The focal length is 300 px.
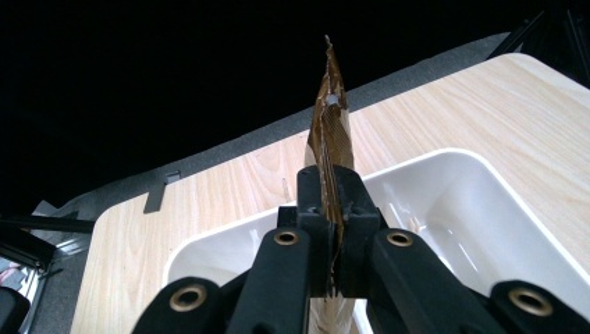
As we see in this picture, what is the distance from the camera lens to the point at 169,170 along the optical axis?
1.215m

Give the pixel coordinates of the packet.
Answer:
(331, 148)

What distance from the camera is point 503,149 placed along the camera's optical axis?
12.21 inches

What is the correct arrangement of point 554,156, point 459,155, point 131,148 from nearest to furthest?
point 459,155
point 554,156
point 131,148

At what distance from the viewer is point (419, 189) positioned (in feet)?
0.794

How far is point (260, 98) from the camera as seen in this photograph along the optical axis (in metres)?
1.068

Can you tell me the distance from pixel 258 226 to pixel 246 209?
0.398 feet

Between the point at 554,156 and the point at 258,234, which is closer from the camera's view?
the point at 258,234

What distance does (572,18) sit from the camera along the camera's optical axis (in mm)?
990

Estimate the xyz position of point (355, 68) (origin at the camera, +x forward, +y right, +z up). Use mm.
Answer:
(1092, 220, 354)

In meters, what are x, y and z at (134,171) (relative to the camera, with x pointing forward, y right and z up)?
(1.172, -0.623, -0.020)

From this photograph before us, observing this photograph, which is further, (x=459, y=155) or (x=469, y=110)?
(x=469, y=110)

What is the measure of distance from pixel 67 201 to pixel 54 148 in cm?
29.4

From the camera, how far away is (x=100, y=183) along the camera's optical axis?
1.174 m

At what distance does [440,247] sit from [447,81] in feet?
0.770

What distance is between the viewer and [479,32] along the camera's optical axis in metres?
1.135

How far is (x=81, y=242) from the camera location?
1273 mm

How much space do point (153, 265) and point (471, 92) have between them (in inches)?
16.69
